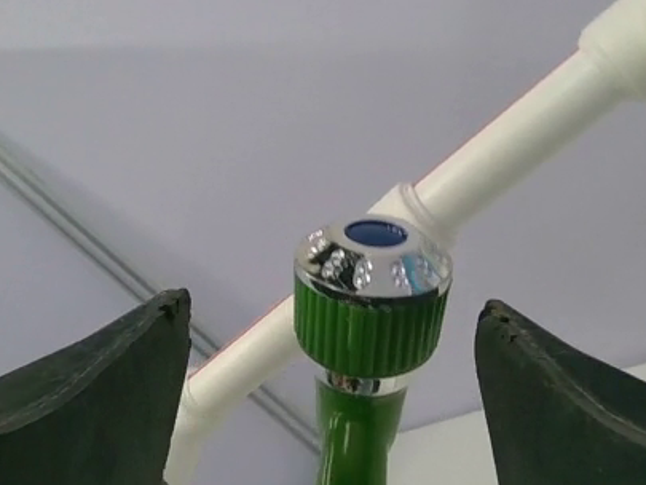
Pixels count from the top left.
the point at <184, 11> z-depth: 62.8 cm
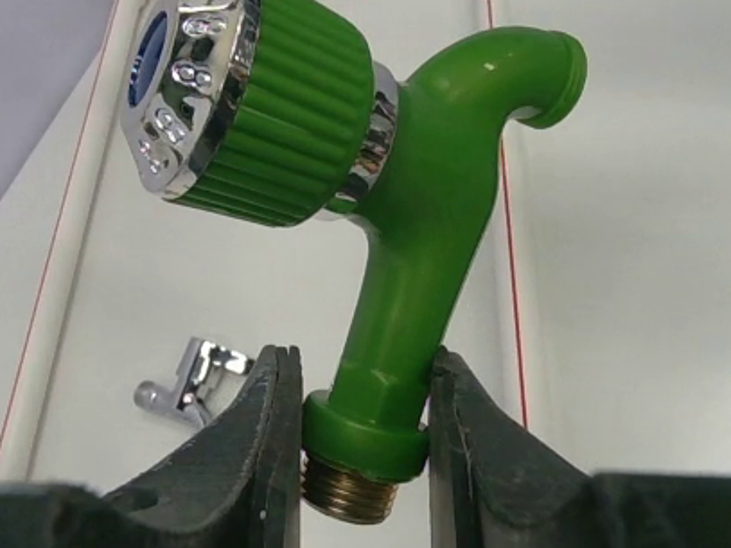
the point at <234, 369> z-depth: 48.0 cm
